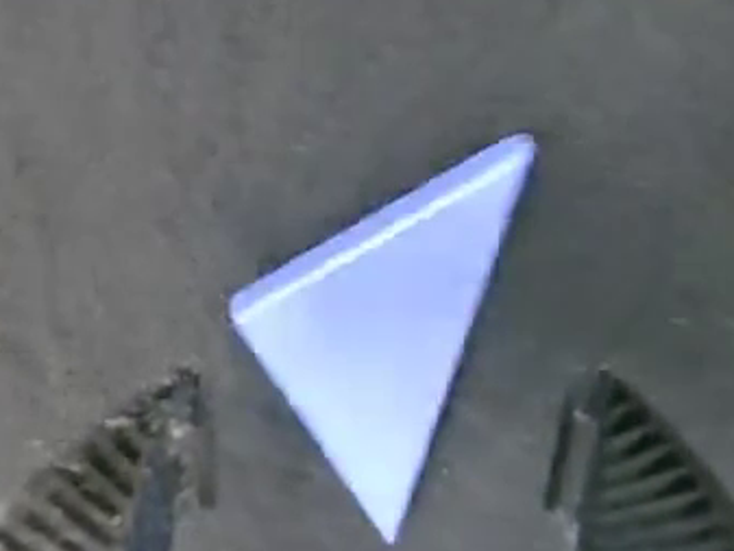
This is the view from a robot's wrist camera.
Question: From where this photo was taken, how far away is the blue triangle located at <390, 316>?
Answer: approximately 0.148 m

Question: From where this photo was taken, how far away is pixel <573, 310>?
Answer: approximately 0.154 m

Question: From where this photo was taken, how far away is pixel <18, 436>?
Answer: approximately 0.154 m

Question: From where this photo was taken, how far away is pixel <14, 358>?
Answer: approximately 0.149 m

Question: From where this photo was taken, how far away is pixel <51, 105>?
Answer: approximately 0.134 m

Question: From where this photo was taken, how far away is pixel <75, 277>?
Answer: approximately 0.144 m

